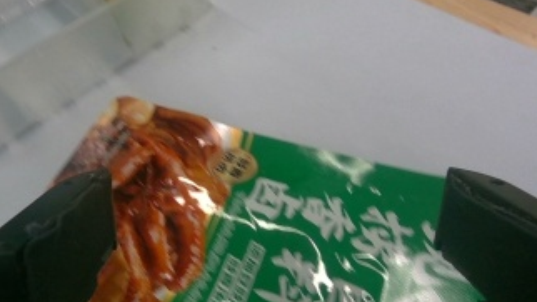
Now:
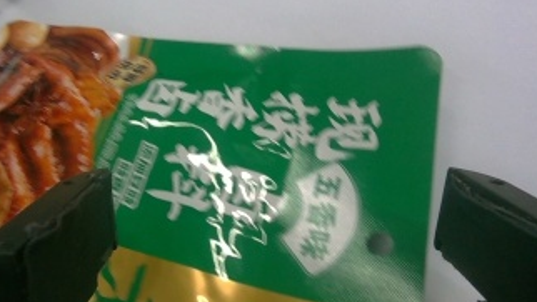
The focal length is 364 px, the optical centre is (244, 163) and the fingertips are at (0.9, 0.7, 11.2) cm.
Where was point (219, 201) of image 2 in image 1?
out of view
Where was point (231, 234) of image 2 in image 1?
out of view
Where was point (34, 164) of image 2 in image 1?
[149, 249]
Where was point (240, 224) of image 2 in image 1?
out of view
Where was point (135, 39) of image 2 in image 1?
[237, 131]
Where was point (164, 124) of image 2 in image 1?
[271, 226]
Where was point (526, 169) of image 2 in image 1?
out of view
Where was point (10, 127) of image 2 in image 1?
[126, 207]
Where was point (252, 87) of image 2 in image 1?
[349, 198]
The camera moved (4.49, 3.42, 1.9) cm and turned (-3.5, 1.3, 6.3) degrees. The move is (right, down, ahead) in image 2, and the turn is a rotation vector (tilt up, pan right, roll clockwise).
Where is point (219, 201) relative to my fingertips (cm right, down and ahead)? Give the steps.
Same point in image 1: out of view, so can't triangulate
Depth ≈ 13.5 cm
Right of the camera = (x - centre x) * depth / focal length = (219 - 244) * 13.5 / 364 = -0.9 cm
Down from the camera = (y - centre y) * depth / focal length = (201 - 163) * 13.5 / 364 = 1.4 cm
Offset = (right, down, depth) - fingertips = (-0.9, 1.4, 13.5) - (0.9, 0.7, 11.2) = (-1.8, 0.7, 2.3) cm
Between the fingers? no
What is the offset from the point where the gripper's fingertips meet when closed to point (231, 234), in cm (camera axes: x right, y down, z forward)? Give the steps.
Same point in image 1: out of view, so can't triangulate
Depth ≈ 12.9 cm
Right of the camera = (x - centre x) * depth / focal length = (231 - 244) * 12.9 / 364 = -0.5 cm
Down from the camera = (y - centre y) * depth / focal length = (234 - 163) * 12.9 / 364 = 2.5 cm
Offset = (right, down, depth) - fingertips = (-0.5, 2.5, 12.9) - (0.9, 0.7, 11.2) = (-1.4, 1.8, 1.7) cm
Between the fingers? no
